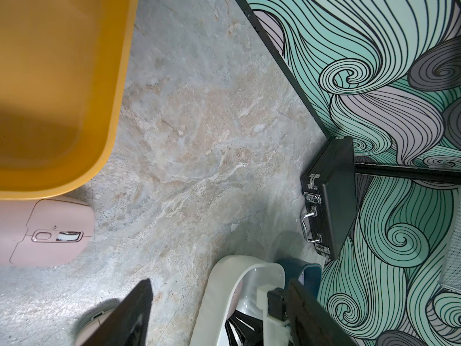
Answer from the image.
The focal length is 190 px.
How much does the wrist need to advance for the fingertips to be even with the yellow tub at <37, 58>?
about 12.5 cm
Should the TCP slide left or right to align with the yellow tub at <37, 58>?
left
